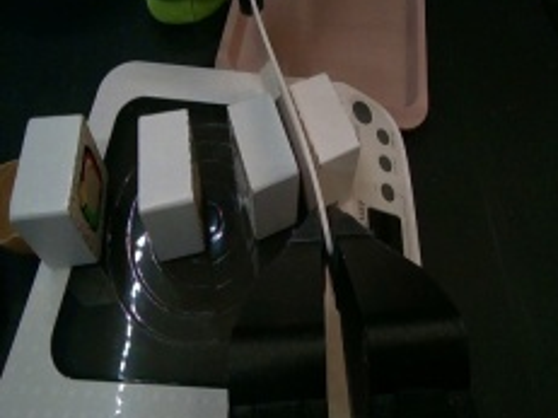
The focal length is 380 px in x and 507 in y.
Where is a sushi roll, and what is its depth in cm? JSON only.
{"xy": [182, 180], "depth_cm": 14.9}
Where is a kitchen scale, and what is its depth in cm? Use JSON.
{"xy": [100, 397], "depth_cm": 14.9}
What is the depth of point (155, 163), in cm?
15.1
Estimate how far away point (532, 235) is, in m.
0.239
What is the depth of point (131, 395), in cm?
15.1
